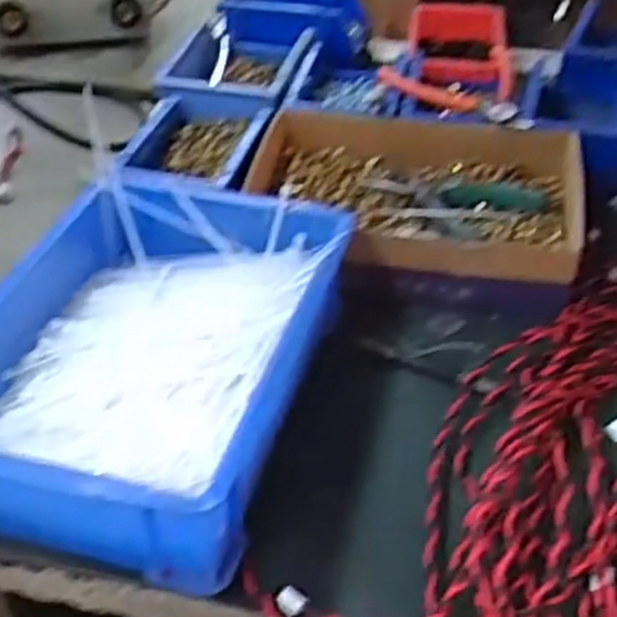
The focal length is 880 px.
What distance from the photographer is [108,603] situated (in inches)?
19.93

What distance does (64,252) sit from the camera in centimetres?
64.7

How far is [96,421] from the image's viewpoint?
535mm

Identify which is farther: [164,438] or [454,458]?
[454,458]

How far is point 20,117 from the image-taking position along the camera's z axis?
914 mm

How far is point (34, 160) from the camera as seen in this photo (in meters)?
0.926

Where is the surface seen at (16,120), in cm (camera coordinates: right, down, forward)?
(-30.4, -19.5, 90.9)

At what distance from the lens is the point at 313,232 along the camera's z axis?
65.3 centimetres

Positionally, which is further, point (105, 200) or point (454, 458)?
point (105, 200)

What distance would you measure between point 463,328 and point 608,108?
32.3cm

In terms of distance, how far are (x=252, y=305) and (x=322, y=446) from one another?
11.4 cm

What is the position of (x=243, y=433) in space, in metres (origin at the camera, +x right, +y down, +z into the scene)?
(-0.037, 0.070, 0.490)

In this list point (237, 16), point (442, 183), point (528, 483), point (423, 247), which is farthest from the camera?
point (237, 16)

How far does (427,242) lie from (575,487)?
0.217m

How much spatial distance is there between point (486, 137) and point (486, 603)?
0.443 meters

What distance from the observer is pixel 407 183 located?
77.1 centimetres

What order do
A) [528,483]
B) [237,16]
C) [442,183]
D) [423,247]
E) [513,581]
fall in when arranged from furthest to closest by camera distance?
[237,16], [442,183], [423,247], [528,483], [513,581]

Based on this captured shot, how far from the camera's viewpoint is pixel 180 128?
834 millimetres

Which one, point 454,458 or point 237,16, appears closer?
point 454,458

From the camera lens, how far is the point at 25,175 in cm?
92.3

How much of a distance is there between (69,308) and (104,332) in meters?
0.044

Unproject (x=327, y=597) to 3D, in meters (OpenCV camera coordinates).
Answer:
(0.010, 0.164, 0.495)

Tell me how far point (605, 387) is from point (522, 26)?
6.520ft
